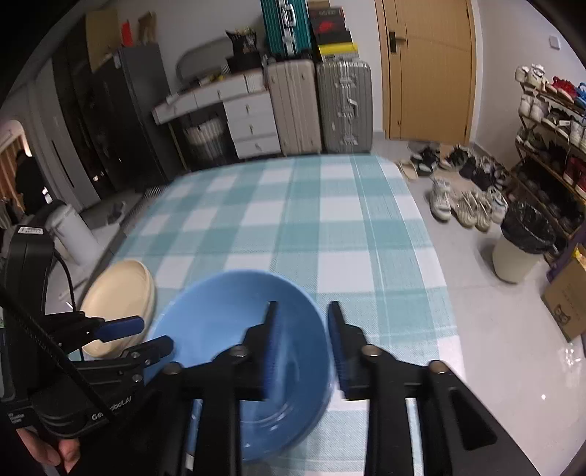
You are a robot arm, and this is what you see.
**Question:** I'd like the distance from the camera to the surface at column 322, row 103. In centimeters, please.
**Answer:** 123.3 cm.

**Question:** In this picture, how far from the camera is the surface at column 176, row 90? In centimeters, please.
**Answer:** 146.2 cm.

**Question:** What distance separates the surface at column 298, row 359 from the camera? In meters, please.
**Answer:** 0.193 m.

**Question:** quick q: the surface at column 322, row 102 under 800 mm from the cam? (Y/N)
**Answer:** N.

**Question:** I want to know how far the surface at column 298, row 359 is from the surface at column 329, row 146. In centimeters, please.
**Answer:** 154.8 cm.

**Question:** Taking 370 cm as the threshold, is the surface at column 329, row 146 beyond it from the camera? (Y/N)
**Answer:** N.

